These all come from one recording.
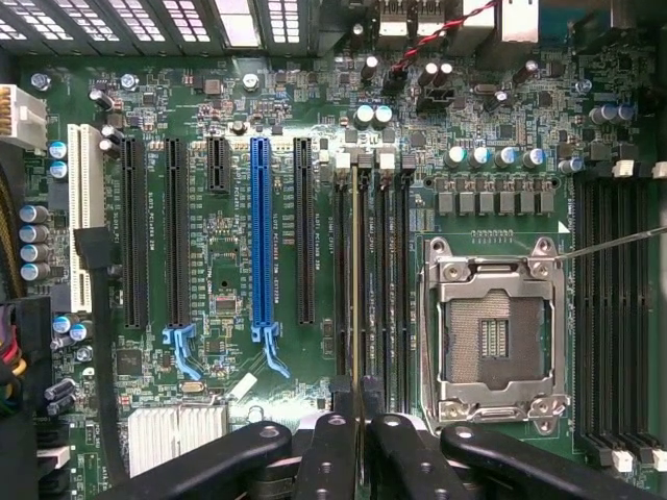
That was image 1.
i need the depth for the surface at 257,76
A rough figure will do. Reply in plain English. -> That's 0.20 m.
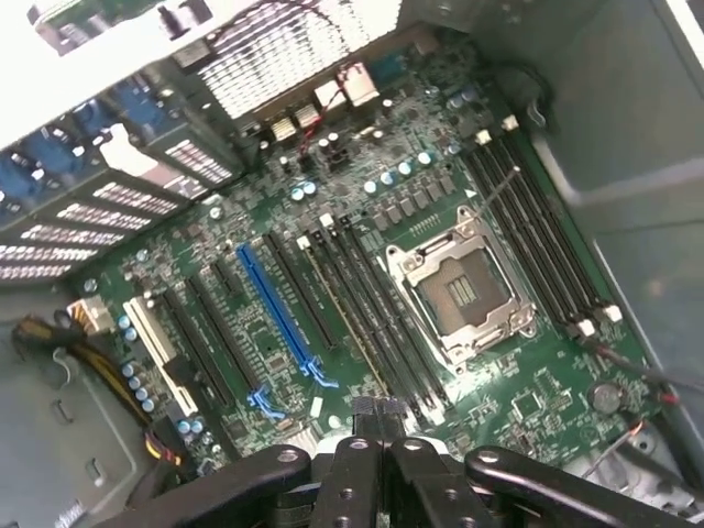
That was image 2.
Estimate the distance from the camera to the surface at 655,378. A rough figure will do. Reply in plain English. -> Depth: 0.30 m.
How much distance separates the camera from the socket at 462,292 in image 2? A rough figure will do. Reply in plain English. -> Close to 0.30 m.
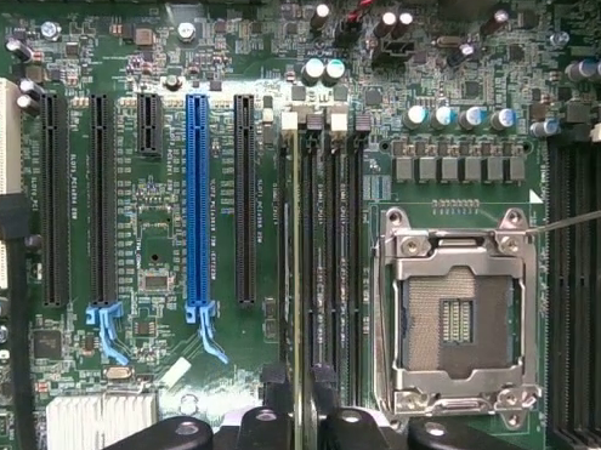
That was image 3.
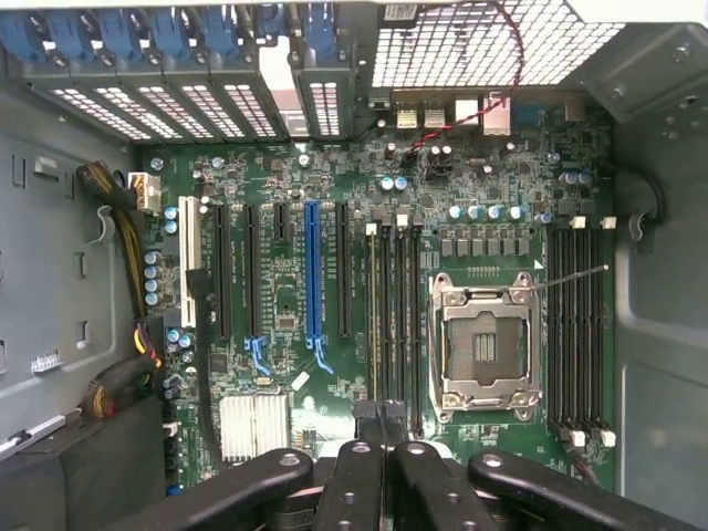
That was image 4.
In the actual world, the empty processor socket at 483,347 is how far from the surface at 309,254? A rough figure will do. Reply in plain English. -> ~0.13 m
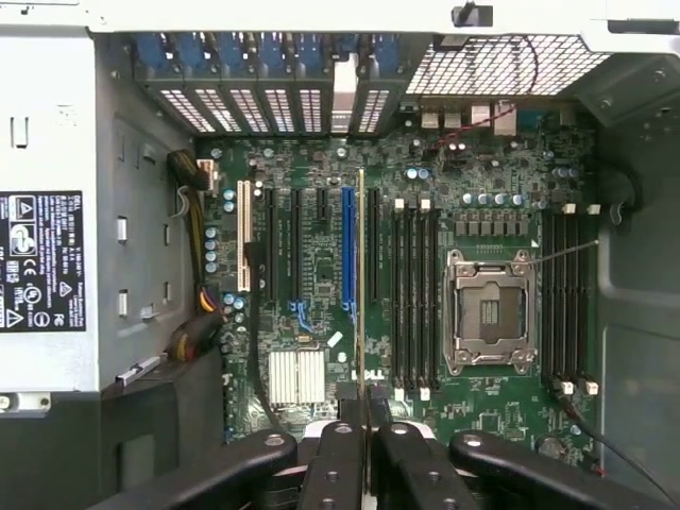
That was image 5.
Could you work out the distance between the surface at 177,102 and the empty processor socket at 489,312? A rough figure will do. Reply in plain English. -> I get 0.28 m.
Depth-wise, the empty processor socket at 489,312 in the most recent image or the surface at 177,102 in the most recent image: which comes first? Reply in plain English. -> The surface at 177,102 in the most recent image is closest.
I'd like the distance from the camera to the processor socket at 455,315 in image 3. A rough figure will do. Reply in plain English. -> It's about 0.22 m away.
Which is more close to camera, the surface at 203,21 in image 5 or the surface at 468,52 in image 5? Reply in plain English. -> The surface at 203,21 in image 5 is closer to the camera.
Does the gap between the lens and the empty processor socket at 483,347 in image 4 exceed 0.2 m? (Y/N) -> Y
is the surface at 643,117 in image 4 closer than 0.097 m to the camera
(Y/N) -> N
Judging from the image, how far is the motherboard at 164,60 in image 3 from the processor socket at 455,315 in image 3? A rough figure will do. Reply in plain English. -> Around 0.17 m.
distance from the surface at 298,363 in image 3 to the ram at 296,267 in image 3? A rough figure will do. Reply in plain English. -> Straight line: 0.04 m.
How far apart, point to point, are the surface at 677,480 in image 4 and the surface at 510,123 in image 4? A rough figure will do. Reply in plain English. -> About 0.24 m apart.
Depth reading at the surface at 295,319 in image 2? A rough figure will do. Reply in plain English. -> Around 0.30 m.
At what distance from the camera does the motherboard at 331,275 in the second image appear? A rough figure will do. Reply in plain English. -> Maybe 0.30 m.
